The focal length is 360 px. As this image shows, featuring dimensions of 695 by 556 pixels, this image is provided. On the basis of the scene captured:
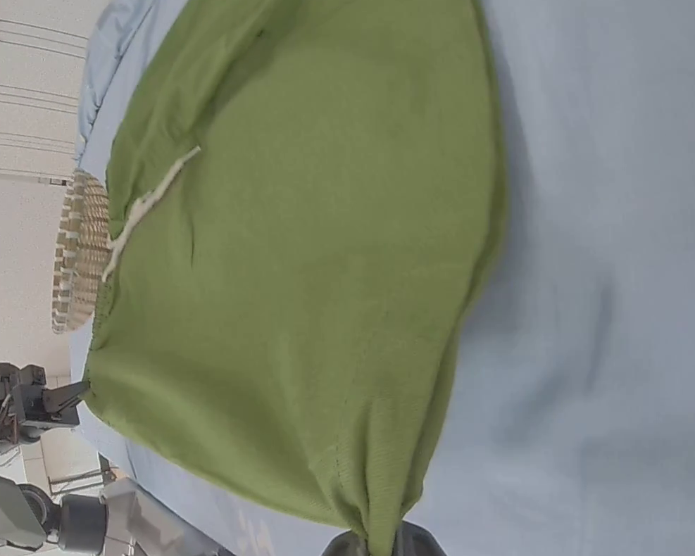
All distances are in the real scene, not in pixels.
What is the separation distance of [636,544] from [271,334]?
17.7 cm

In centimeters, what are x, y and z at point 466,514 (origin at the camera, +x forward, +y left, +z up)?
(11.4, -4.5, -8.7)

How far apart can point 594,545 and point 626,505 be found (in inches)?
0.71

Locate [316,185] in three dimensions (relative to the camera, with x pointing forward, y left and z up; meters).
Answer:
(0.174, 0.015, 0.044)

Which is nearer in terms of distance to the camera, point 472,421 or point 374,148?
point 472,421

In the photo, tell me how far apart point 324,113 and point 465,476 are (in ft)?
0.57

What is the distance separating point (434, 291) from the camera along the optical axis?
0.12 metres

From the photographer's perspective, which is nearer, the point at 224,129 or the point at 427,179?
the point at 427,179

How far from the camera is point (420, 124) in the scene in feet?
0.45

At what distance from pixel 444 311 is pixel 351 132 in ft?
0.30

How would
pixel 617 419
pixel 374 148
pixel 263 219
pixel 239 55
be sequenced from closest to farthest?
1. pixel 617 419
2. pixel 374 148
3. pixel 263 219
4. pixel 239 55

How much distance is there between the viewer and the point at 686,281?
0.08 meters

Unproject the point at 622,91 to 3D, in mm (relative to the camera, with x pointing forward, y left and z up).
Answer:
(95, -86, 64)

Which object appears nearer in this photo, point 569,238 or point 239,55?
point 569,238

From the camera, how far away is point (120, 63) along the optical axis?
0.79m

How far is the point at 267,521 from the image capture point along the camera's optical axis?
0.651 ft

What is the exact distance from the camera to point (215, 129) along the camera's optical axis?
10.04 inches

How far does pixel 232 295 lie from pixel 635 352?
20.2 centimetres

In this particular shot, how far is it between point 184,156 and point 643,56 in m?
0.30

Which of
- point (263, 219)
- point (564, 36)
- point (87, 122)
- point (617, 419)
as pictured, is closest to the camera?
point (617, 419)

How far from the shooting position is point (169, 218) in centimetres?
29.4

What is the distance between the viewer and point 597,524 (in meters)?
0.08

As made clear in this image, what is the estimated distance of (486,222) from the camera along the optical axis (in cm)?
11.7
